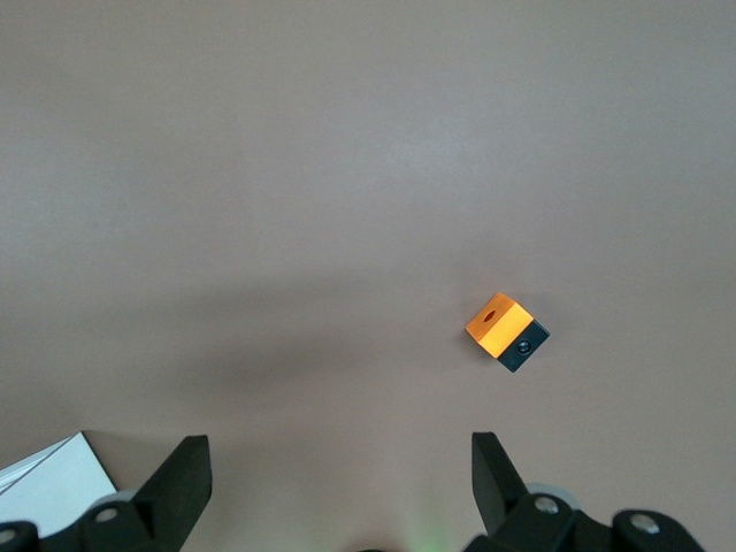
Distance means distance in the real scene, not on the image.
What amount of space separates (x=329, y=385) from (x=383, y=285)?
168mm

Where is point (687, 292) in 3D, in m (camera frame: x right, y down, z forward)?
(0.458, 0.022, 0.638)

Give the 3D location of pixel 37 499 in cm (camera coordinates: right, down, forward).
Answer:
(-40.8, 27.2, 54.1)

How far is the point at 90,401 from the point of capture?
25.35 inches

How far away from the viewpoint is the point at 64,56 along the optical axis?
570mm

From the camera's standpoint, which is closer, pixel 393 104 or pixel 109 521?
pixel 109 521

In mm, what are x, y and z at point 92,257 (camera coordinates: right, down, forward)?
(-386, -29, 612)

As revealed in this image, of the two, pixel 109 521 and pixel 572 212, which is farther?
pixel 572 212

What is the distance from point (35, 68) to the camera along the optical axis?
0.572 meters

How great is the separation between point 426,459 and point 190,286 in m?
0.431

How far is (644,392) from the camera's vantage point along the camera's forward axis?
26.08 inches

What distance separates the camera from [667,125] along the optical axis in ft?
1.971

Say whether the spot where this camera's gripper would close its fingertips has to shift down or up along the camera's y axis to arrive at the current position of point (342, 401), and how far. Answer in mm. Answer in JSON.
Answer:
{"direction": "down", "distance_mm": 123}

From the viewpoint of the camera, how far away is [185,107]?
1.917 ft

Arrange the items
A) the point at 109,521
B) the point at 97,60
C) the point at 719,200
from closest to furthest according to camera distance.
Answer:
the point at 109,521
the point at 97,60
the point at 719,200

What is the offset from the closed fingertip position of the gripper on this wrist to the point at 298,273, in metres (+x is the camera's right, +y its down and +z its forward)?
(-0.090, -0.066, 0.460)

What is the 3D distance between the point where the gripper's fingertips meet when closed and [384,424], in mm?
525

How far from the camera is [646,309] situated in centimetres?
64.2

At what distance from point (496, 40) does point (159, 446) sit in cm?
74.4

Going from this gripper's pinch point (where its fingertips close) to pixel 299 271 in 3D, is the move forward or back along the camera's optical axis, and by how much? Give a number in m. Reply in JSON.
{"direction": "forward", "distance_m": 0.459}

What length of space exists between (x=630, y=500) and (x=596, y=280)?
36.3cm

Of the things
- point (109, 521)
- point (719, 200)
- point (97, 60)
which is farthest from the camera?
point (719, 200)

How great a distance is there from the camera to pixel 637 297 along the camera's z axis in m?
0.638

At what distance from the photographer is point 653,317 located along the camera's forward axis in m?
0.644

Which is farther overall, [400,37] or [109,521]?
[400,37]

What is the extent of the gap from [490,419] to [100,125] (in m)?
0.684

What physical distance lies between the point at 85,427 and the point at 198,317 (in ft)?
0.791
